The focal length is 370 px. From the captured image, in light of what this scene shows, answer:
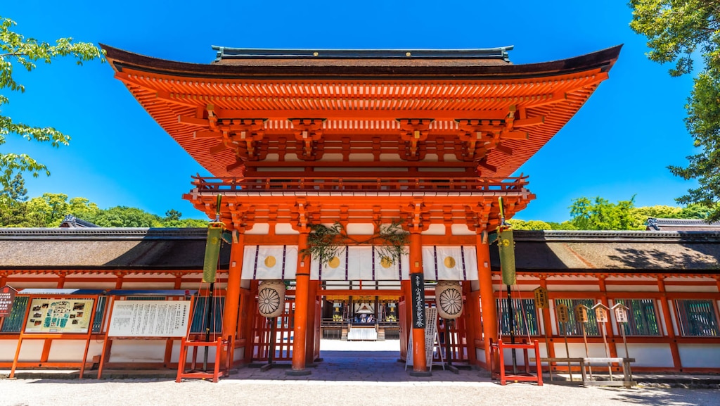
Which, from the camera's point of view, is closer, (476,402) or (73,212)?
(476,402)

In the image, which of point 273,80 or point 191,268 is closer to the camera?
point 273,80

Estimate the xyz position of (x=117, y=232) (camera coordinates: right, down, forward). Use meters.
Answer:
(-8.79, 1.07, 13.23)

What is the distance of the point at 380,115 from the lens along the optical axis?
10297 millimetres

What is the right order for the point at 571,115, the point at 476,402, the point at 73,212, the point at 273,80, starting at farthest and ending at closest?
the point at 73,212 → the point at 571,115 → the point at 273,80 → the point at 476,402

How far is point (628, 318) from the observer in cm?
1133

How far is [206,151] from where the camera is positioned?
1341cm

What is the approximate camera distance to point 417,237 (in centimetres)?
1060

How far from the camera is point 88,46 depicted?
276 inches

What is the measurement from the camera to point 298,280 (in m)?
10.3

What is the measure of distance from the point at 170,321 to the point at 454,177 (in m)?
8.91

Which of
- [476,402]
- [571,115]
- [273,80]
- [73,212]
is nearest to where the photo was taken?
[476,402]

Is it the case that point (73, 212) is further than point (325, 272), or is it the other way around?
point (73, 212)

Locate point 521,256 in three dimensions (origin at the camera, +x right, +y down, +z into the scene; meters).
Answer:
(5.25, 1.74, 11.90)

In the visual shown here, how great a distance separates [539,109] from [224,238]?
380 inches

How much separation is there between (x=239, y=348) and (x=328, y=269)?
3984mm

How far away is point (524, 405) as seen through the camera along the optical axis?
701cm

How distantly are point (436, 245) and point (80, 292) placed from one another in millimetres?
10297

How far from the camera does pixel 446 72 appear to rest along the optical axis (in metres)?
9.10

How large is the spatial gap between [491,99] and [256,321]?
1043 centimetres

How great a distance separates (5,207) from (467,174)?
440 inches

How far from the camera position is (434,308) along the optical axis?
11.8 metres

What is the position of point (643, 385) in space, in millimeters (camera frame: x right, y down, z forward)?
(7173, 4604, 9242)
